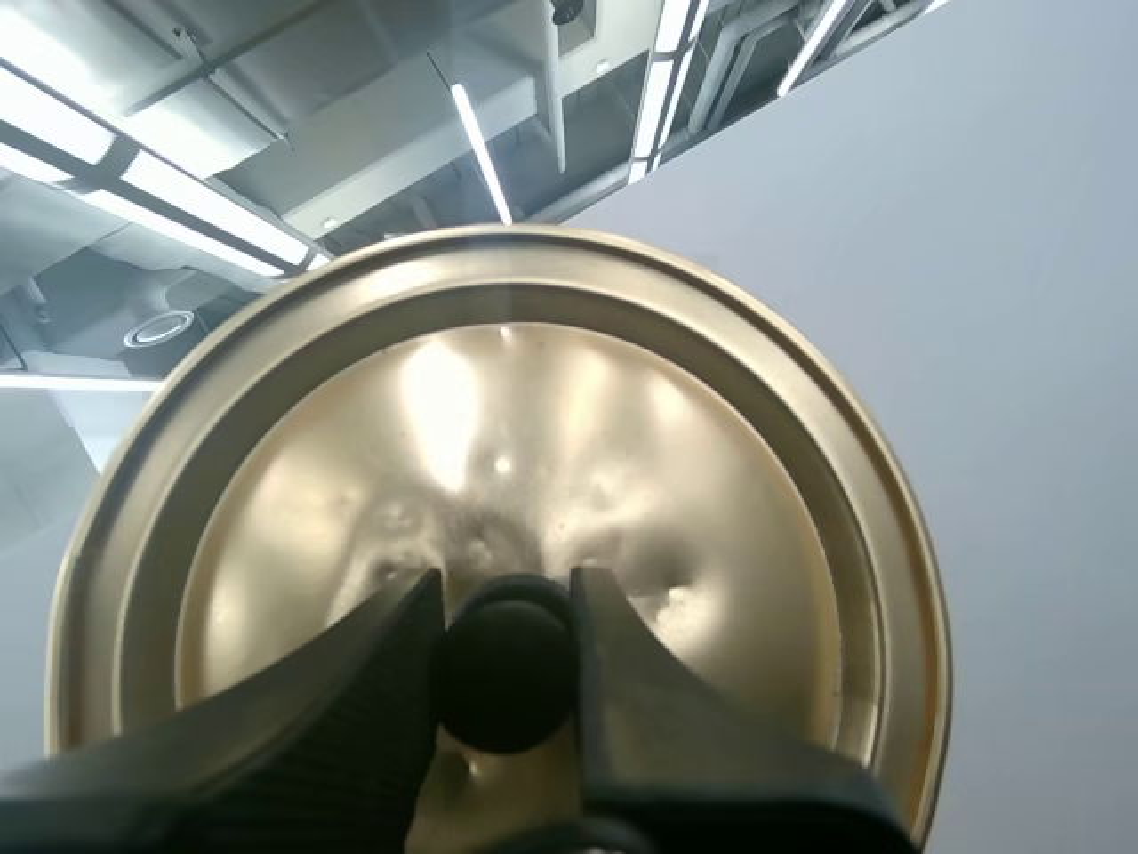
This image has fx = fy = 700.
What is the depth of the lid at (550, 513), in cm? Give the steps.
Real size ≈ 16.4 cm
Endpoints: (110, 469), (930, 552)
Size in the image = √((930 − 110)² + (552 − 469)²) = 824 px
Distance from the camera = focal length × real size / size in the image = 700 × 16.4 / 824 = 13.9 cm
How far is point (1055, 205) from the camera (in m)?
0.392
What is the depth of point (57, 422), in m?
2.742
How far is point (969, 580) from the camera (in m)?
0.396
